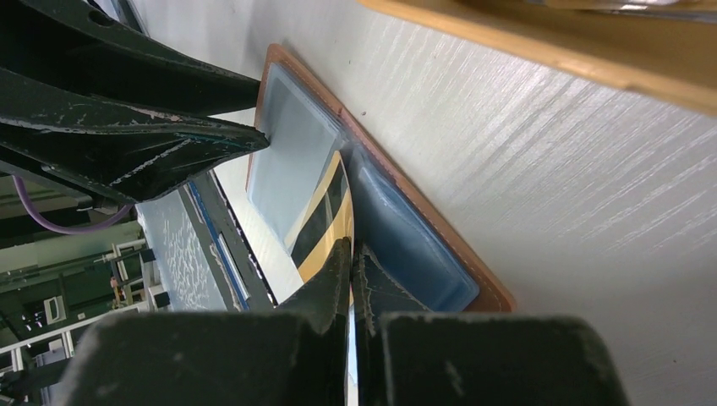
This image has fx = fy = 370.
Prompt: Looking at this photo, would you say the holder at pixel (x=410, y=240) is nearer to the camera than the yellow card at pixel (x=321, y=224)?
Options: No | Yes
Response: Yes

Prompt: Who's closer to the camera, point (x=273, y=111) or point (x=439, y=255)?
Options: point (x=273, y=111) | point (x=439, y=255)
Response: point (x=439, y=255)

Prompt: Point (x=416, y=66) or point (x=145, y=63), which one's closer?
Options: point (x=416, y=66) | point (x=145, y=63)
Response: point (x=416, y=66)

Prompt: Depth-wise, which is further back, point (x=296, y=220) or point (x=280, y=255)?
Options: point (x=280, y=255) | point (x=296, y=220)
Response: point (x=280, y=255)

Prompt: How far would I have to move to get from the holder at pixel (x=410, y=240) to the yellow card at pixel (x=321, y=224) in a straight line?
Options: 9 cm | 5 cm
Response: 5 cm

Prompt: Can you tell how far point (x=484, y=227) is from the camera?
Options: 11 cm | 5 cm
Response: 11 cm

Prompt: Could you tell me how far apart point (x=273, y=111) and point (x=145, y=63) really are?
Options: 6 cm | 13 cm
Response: 6 cm

